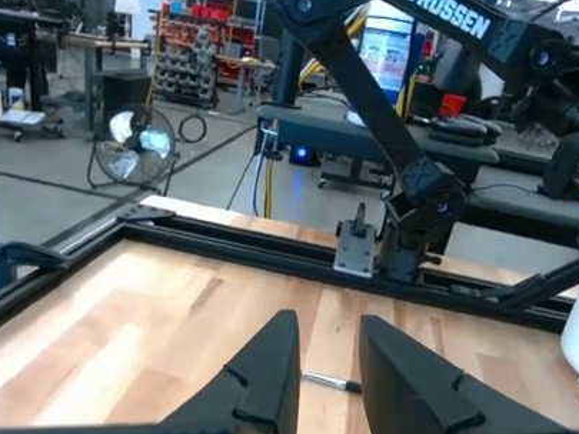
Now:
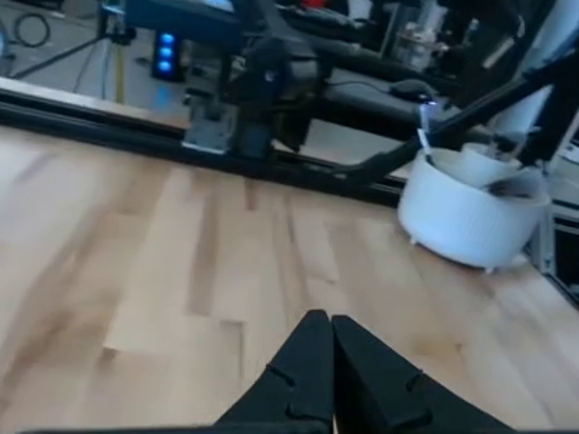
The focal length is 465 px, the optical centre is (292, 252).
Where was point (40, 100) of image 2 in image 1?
[210, 225]
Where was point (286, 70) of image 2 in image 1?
[437, 202]
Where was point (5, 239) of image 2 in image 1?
[184, 375]
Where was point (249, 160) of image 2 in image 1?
[397, 283]
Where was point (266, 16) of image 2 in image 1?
[417, 150]
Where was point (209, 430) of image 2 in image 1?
on the gripper
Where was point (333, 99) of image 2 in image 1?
[479, 204]
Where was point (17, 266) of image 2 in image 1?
hidden
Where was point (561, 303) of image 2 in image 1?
out of view
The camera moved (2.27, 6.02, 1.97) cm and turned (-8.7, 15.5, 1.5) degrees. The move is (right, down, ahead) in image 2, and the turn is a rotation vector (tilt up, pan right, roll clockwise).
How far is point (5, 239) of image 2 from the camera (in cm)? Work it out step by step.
Match in image 1: (184, 375)
Lens distortion: small
Without the rotation = (184, 375) rotated by (8.7, -15.5, -1.5) degrees = (47, 315)
Parallax in y = 315 - 239 = 76 px
Pixels from centre = 315 - 252 = 63 px
Depth = (focal length * move down - pixels from centre * move ahead) / parallax = (465 * 6.02 - 63 * 1.97) / 76 = (2799.3 - 124.11) / 76 = 2675.19 / 76 = 35.2 cm
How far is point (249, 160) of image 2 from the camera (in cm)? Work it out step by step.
Match in image 1: (397, 283)
Lens distortion: small
Without the rotation = (397, 283) rotated by (8.7, -15.5, -1.5) degrees = (269, 211)
Parallax in y = 211 - 160 = 51 px
Pixels from centre = 211 - 252 = -41 px
Depth = (focal length * move down - pixels from centre * move ahead) / parallax = (465 * 6.02 - (-41) * 1.97) / 51 = (2799.3 - (-80.77)) / 51 = 2880.07 / 51 = 56.5 cm
